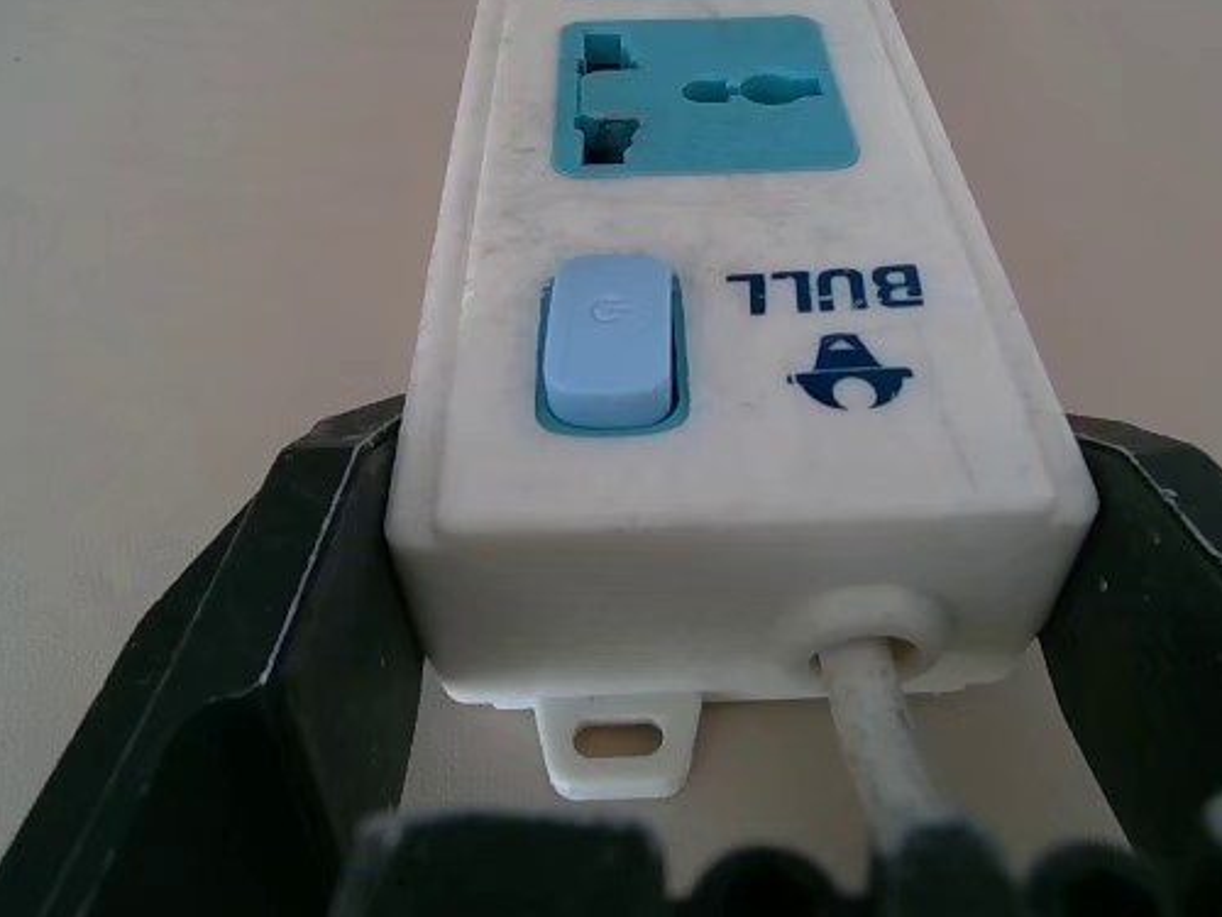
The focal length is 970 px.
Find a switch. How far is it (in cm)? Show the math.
Pixel: (607, 368)
Edges: (543, 342), (673, 342)
Size in the image = 673 - 543 = 130 px
Actual size ≈ 1.1 cm
Depth = focal length × actual size / size in the image = 970 × 1.1 / 130 = 8.2 cm
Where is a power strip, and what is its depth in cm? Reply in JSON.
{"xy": [736, 429], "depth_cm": 7.7}
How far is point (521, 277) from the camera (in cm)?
9.0
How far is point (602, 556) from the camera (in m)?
0.07
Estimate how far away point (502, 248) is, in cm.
9.3
